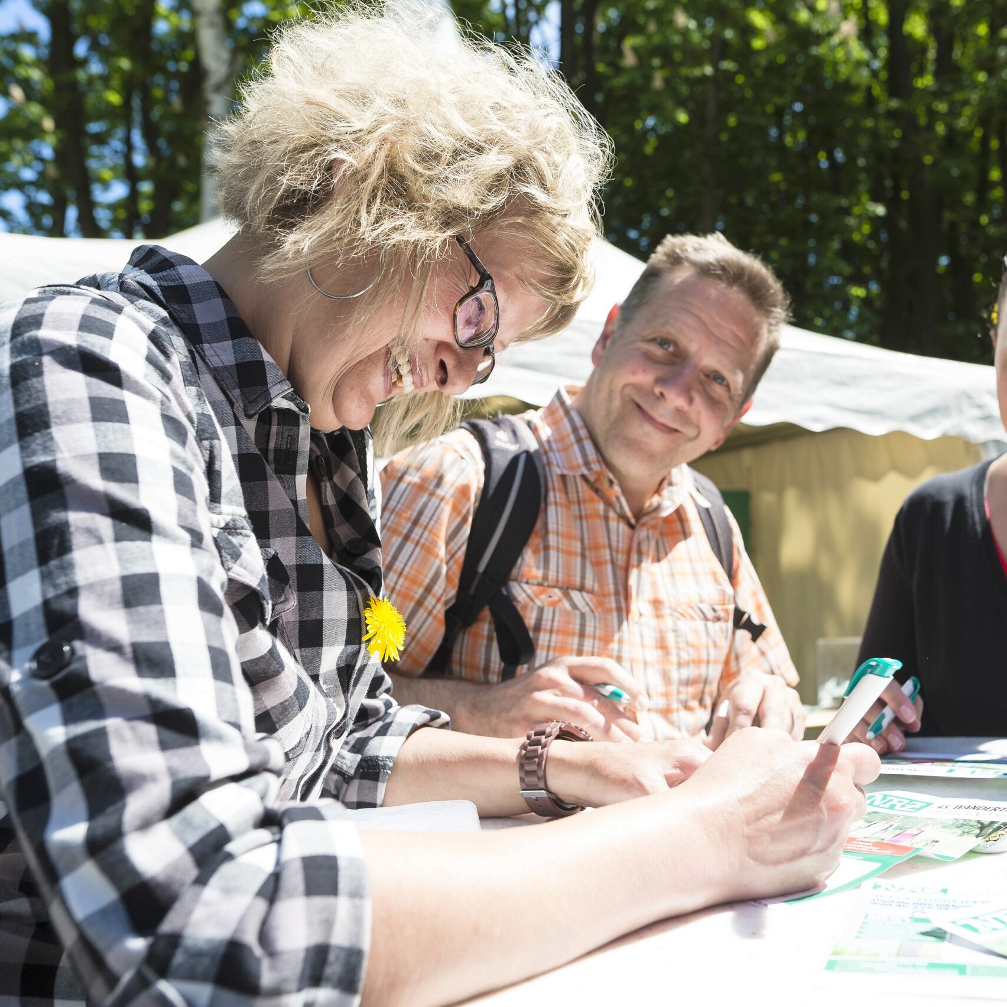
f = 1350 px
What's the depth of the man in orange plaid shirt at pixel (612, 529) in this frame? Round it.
1.3 metres.

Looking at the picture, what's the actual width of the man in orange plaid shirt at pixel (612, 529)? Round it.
0.5 metres.

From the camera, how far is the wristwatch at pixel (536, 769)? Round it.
0.9 metres.

